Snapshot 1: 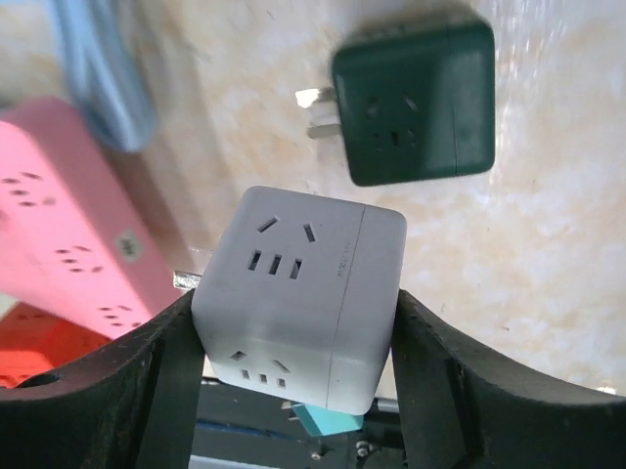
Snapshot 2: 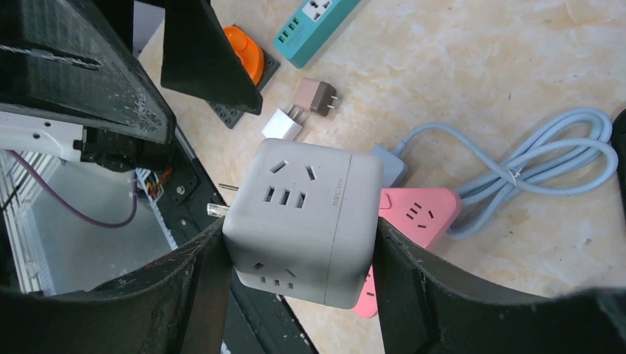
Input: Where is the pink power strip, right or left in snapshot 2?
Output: right
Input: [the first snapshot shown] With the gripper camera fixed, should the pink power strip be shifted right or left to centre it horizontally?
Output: right
